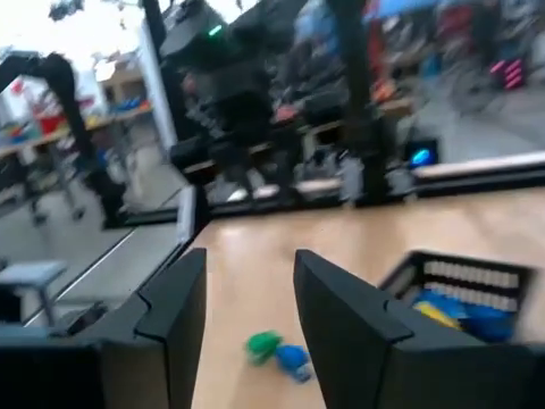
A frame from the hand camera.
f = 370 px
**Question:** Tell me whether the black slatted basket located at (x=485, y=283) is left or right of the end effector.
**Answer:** Right.

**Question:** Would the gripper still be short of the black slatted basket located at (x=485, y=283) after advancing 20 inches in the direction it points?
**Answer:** No.

